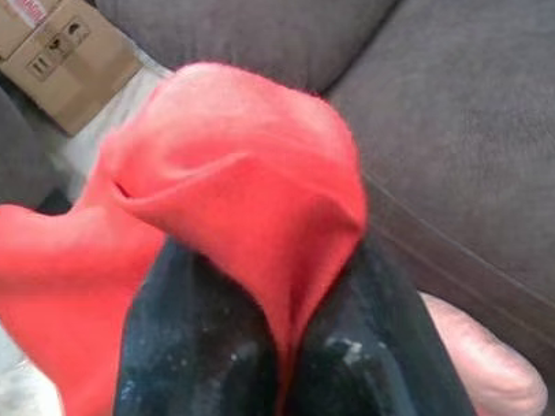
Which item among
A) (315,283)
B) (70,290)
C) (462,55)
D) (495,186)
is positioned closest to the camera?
(315,283)

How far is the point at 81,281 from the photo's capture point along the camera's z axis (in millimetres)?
106

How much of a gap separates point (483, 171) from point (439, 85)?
0.075m

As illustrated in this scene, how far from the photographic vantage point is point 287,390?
62mm

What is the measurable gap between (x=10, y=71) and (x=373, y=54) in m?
0.890

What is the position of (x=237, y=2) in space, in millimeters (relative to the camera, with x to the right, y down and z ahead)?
(-30, -149, 401)

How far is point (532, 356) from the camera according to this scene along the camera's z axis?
0.398m

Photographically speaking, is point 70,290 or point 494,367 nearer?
point 70,290

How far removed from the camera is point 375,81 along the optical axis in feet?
1.400

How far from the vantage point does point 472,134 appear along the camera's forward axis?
0.372m

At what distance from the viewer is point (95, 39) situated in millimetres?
1156

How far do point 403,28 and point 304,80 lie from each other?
0.086m

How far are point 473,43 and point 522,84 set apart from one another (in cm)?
5.2

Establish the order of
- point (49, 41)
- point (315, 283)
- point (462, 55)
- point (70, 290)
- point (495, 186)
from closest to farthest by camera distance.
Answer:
point (315, 283), point (70, 290), point (495, 186), point (462, 55), point (49, 41)

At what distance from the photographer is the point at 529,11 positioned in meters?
0.392

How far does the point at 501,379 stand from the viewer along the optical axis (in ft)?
1.337

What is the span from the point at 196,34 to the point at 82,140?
0.886 meters

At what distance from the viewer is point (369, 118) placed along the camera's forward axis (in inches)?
16.38

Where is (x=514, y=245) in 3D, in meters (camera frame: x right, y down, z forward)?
(0.143, 0.023, 0.351)

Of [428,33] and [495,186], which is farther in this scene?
[428,33]

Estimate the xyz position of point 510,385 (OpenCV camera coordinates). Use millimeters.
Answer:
(165, 127, 410)

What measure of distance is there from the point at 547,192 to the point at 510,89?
76 mm

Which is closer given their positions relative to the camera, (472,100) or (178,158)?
(178,158)
